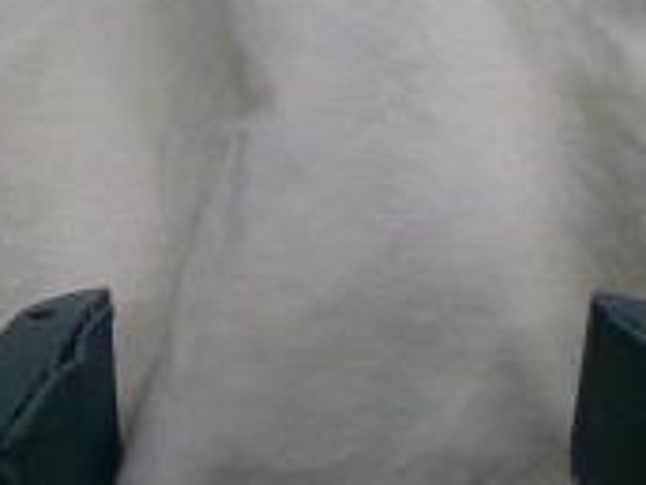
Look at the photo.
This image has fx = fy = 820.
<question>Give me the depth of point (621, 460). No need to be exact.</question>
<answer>Roughly 0.09 m.</answer>
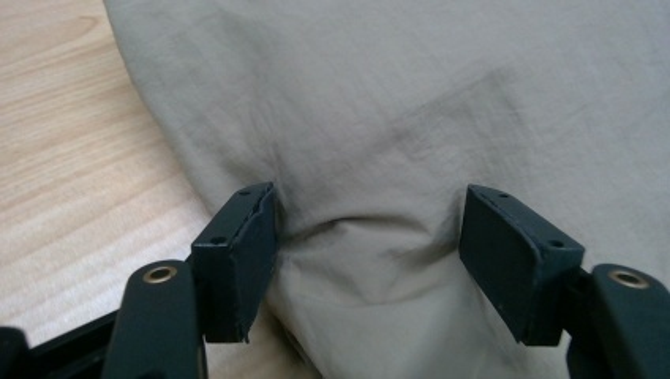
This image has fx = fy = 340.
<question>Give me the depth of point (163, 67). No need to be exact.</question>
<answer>Roughly 0.10 m.</answer>
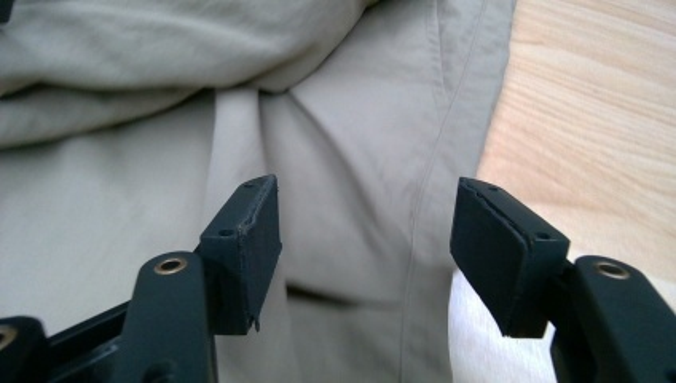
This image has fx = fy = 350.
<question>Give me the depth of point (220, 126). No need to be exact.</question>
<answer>Roughly 0.14 m.</answer>
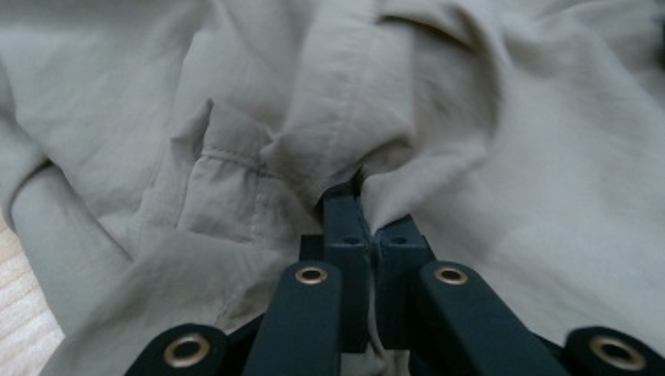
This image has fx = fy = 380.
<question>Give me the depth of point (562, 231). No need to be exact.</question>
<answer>Roughly 0.10 m.</answer>
